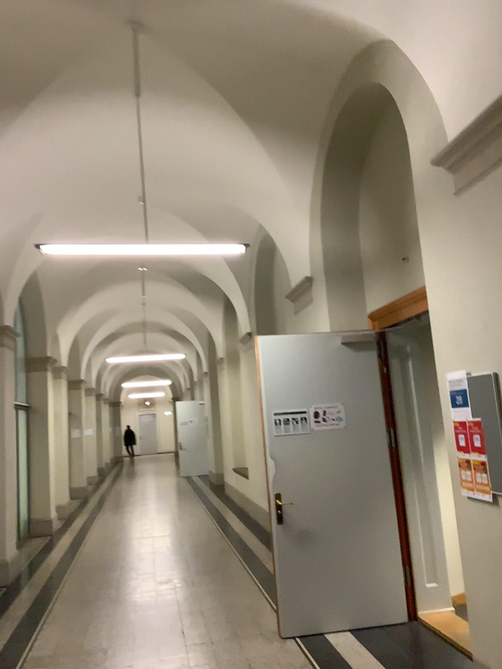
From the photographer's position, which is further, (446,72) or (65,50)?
(65,50)

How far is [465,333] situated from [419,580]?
2.62m

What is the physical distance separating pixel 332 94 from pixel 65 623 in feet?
16.1

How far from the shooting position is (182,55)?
4818 millimetres

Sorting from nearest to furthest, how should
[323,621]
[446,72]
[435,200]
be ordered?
[446,72]
[435,200]
[323,621]

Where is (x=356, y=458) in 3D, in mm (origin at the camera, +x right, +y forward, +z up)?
(862, 4750, -1012)

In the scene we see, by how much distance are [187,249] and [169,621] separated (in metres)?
2.98

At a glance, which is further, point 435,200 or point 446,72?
point 435,200

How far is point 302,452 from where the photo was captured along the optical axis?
4695 millimetres

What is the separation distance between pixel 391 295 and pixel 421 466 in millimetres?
1481

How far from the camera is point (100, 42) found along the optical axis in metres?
4.56

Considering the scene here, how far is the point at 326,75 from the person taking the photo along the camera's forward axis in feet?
15.2

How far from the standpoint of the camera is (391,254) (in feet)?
15.2

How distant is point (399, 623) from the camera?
4.43 metres

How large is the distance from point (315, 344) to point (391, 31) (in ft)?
7.89

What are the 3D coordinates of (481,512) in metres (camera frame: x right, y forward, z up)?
(1.20, 3.03, -0.93)

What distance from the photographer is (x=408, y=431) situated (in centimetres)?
489

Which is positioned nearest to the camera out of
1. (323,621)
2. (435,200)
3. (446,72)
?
(446,72)

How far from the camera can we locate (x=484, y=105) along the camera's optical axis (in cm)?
273

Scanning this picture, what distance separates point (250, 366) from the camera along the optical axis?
16.0 ft

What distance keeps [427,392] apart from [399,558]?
1.37 meters

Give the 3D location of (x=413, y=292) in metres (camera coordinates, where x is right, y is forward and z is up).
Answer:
(1.17, 4.15, 0.30)
